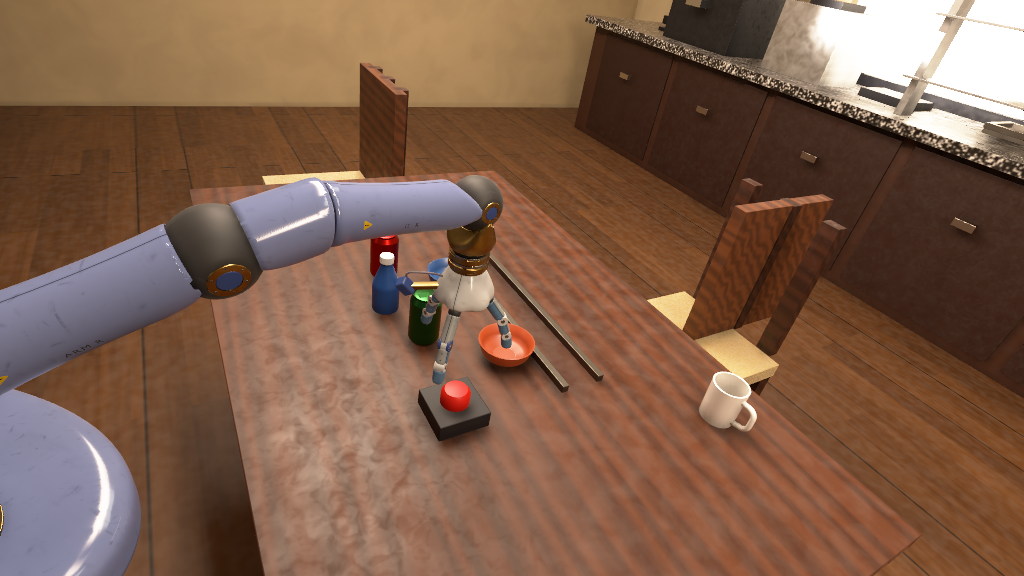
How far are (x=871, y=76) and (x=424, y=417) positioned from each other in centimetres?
410.4

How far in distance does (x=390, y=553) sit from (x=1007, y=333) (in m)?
3.21

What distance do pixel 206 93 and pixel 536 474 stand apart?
4375 mm

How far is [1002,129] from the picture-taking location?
2.76 metres

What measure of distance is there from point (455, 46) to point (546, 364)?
4456mm

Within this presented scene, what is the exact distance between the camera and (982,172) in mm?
2623

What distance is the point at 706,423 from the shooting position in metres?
1.08

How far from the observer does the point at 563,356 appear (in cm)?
118.5

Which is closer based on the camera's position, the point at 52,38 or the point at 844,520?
the point at 844,520

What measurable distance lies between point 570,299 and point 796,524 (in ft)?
2.24

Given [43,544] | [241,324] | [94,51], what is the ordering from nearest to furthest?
1. [43,544]
2. [241,324]
3. [94,51]

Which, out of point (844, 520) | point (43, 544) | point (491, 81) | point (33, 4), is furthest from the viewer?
point (491, 81)

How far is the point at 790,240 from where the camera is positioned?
5.740ft

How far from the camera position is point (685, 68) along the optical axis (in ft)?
13.19

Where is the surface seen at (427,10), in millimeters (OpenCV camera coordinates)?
(-719, -2361, 4576)

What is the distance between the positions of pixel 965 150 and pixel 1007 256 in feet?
1.80

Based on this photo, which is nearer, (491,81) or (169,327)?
(169,327)

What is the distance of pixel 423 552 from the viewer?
30.41 inches

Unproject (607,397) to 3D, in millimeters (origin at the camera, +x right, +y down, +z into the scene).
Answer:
(195, 224, 1099)

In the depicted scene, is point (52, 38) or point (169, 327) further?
point (52, 38)

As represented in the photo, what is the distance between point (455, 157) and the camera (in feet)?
13.46

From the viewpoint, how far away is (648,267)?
10.302ft

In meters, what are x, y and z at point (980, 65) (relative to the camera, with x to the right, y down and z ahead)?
(2.873, -1.364, 3.298)
